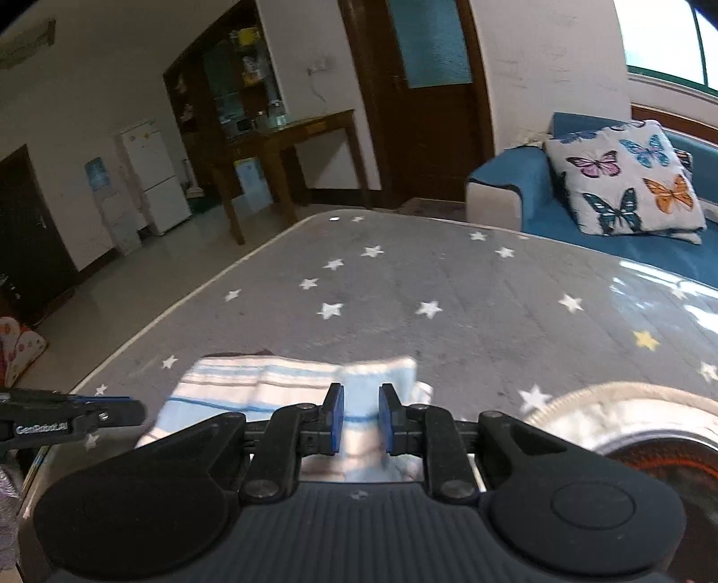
depth from camera for the spot at pixel <314, 172>
I need it in mm. 2629 mm
Quick one: depth of the spot at pixel <228, 447>? I need it in mm. 73 mm
Check whether the distance from the camera to the spot at pixel <328, 228> is below 1000 mm. yes
For this image, is the camera closer to the spot at pixel <143, 292> or not, when compared with the spot at pixel <543, 143>? no
Which object has the greater depth, the spot at pixel <431, 45> or the spot at pixel <443, 247>? the spot at pixel <431, 45>
Could you tell me how far apart the spot at pixel <228, 447> and the spot at pixel <543, 143> really are? I need it in mm. 1577 mm
